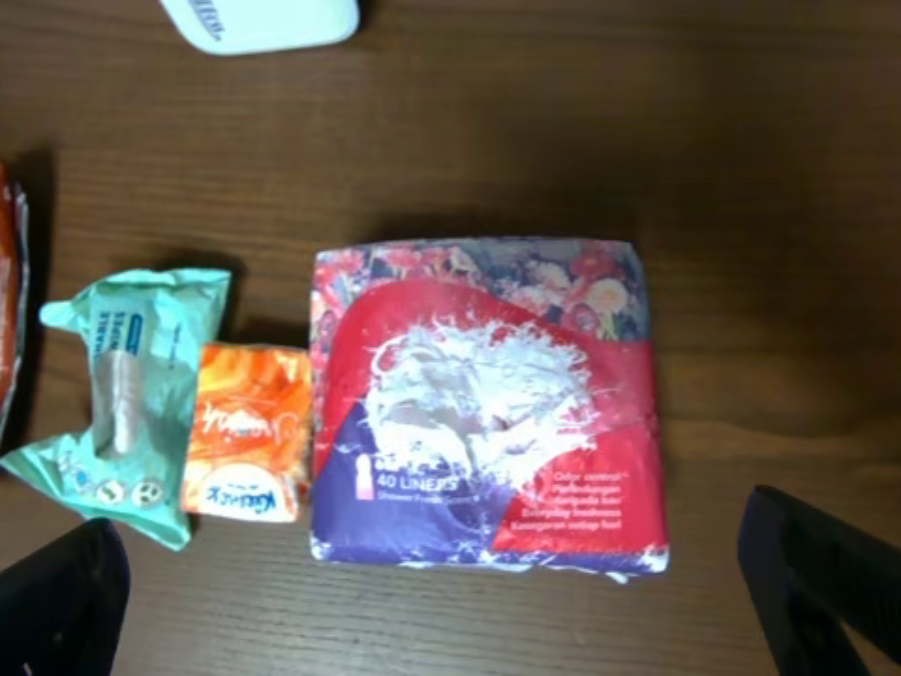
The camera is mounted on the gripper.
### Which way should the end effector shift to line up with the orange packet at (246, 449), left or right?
From what I can see, left.

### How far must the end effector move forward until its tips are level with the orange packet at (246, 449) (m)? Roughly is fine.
About 0.14 meters along the axis.

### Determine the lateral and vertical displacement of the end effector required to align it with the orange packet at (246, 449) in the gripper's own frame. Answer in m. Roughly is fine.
Move the gripper 0.07 meters left and 0.08 meters down.

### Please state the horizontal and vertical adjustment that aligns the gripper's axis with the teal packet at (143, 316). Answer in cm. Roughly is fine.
Aligning the claw with the teal packet at (143, 316) in the end effector's frame takes 12 centimeters left and 3 centimeters down.

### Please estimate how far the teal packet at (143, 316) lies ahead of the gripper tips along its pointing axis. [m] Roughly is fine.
Looks like 0.17 meters.

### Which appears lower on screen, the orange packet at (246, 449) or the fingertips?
In the image, the fingertips appear lower than the orange packet at (246, 449).

